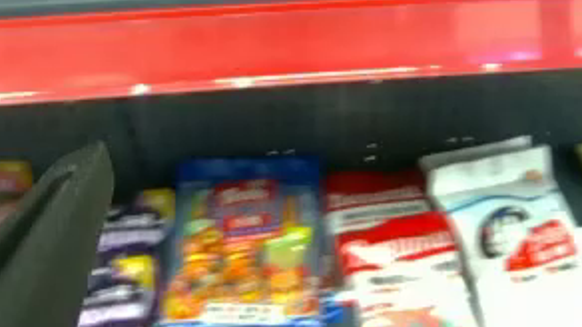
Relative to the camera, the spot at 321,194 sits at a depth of 77.0 centimetres.
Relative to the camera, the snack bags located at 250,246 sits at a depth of 68.7 centimetres.
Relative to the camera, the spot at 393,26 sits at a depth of 32.2 centimetres.
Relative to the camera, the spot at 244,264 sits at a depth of 67.1 centimetres.
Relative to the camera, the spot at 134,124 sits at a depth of 74.7 centimetres.
